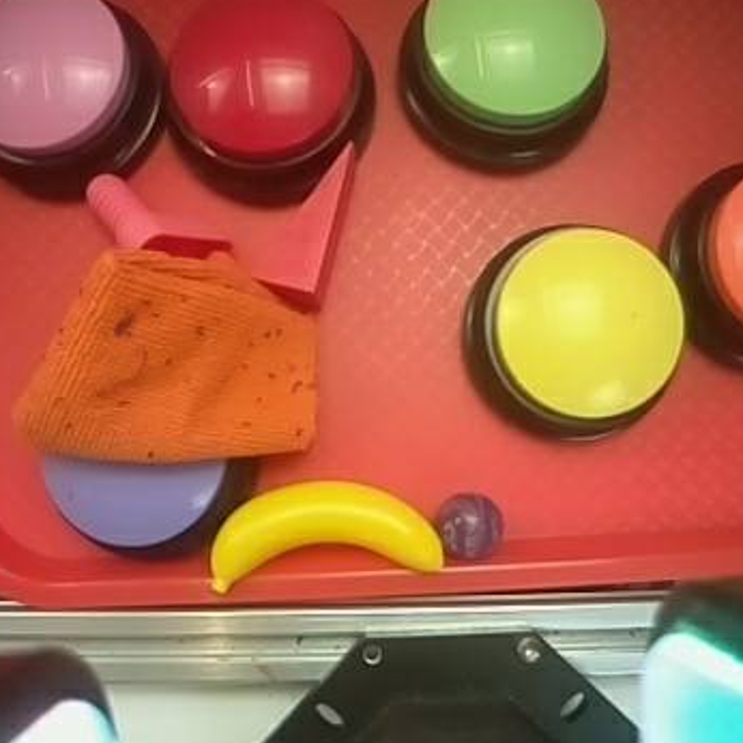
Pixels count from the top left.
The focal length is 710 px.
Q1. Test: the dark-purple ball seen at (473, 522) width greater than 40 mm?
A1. no

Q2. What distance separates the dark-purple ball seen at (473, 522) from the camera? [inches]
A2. Depth: 10.6 in.

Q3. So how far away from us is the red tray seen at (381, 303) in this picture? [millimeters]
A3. Around 294 mm.

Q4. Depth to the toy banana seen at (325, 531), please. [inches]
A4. Its depth is about 10.6 in.

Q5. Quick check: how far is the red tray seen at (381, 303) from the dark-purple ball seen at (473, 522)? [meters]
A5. Close to 0.098 m.

